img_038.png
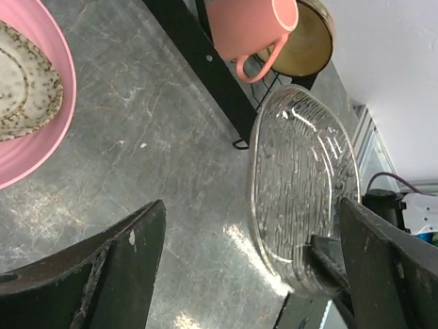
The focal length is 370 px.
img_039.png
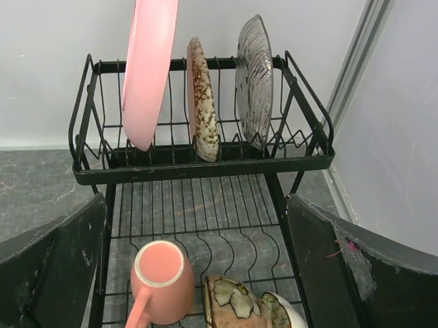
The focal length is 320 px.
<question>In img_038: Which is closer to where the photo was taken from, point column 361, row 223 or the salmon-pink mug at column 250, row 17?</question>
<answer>point column 361, row 223</answer>
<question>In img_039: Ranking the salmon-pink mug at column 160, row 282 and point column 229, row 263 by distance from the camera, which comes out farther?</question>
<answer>point column 229, row 263</answer>
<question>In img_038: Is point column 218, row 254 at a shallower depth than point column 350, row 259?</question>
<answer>Nope</answer>
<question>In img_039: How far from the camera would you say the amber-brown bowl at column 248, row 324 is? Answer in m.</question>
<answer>0.330</answer>
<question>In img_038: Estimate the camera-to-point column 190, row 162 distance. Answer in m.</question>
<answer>0.481</answer>
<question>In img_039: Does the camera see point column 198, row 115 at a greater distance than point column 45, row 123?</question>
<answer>Nope</answer>
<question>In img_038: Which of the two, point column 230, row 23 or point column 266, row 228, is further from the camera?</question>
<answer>point column 230, row 23</answer>
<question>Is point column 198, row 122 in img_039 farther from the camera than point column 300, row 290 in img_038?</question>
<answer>Yep</answer>
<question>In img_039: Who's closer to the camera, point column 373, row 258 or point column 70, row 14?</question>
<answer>point column 373, row 258</answer>
